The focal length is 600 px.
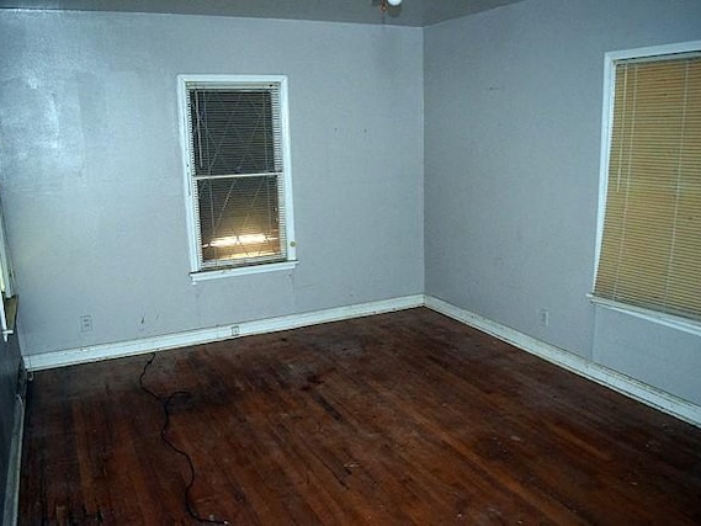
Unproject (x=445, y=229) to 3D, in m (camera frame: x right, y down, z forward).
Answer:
(0.85, -0.30, 5.34)

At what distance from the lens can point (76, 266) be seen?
14.5ft

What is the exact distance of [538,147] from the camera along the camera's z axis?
4.21 meters

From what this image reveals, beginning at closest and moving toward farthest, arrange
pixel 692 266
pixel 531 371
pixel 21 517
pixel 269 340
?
pixel 21 517, pixel 692 266, pixel 531 371, pixel 269 340

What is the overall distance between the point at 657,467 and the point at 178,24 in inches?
166

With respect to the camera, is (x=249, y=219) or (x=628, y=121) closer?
(x=628, y=121)

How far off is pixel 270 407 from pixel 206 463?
0.69 meters

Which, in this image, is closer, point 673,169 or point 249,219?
point 673,169

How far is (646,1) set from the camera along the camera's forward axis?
333 cm

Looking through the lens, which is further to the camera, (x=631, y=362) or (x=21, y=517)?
(x=631, y=362)

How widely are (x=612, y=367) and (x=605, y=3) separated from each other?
226 centimetres

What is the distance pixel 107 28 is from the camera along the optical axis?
14.0ft

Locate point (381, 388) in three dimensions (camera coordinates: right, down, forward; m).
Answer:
(0.21, 0.84, 3.99)

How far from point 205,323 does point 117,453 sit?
1732 millimetres

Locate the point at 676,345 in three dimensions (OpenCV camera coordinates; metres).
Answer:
(1.86, 0.47, 3.38)

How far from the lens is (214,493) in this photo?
289 centimetres

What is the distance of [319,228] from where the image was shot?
5.20 m

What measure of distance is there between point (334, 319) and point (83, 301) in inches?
81.1

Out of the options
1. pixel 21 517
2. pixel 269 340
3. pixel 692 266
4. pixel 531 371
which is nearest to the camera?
pixel 21 517

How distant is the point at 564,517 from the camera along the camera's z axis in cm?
261

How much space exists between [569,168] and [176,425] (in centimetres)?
299

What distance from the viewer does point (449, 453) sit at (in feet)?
10.4

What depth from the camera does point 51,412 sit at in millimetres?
3762
